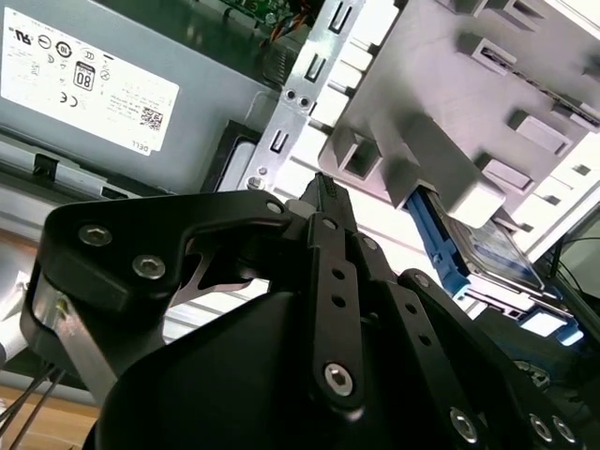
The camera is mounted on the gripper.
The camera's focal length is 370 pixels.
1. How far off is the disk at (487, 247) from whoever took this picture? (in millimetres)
About 290 mm
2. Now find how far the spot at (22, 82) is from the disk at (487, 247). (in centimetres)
About 31.6 cm
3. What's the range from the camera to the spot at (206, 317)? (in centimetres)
About 47.5 cm
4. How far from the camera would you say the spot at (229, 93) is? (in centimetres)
About 17.9 cm
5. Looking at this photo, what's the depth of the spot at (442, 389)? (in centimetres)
About 7.0 cm
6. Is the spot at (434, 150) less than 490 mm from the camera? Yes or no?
Yes
